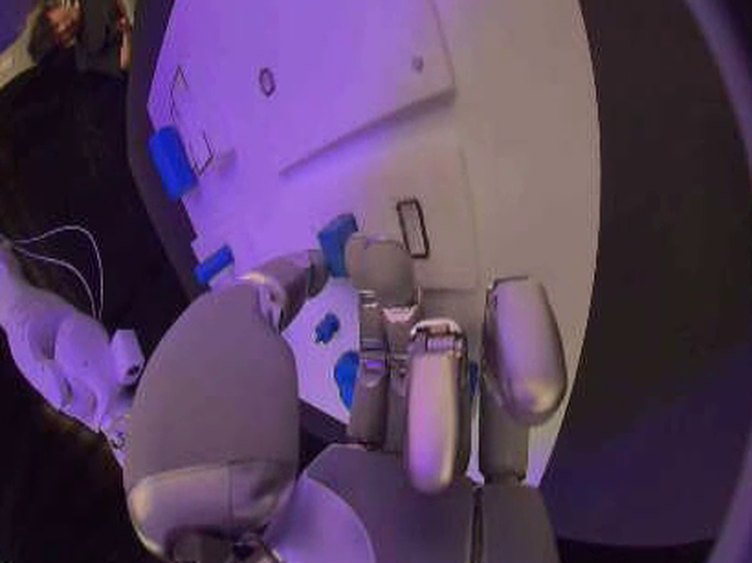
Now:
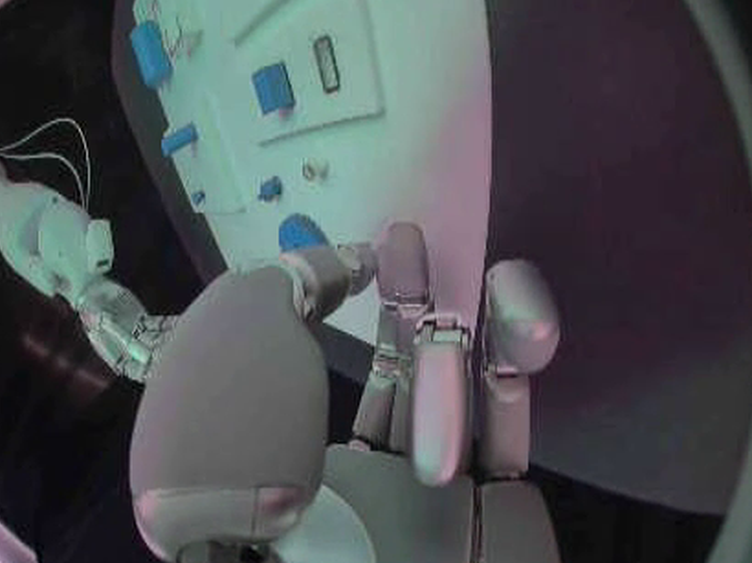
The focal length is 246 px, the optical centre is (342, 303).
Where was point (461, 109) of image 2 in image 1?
[559, 285]
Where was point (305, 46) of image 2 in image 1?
[384, 203]
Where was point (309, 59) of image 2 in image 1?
[388, 218]
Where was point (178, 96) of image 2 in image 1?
[208, 216]
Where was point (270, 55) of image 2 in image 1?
[334, 201]
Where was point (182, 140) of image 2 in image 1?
[218, 265]
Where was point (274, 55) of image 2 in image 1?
[339, 202]
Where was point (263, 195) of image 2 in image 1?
[319, 337]
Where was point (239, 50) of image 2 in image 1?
[289, 184]
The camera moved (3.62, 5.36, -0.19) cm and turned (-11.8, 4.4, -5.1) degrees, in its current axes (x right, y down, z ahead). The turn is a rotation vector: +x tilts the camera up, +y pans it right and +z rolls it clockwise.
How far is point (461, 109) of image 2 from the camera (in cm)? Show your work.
Same point in image 1: (559, 285)
Lens distortion: too large to triangulate
Depth by eye ≈ 8.9 cm
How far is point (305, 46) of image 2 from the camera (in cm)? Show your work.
Same point in image 1: (384, 203)
Lens distortion: too large to triangulate
Depth by eye ≈ 10.6 cm
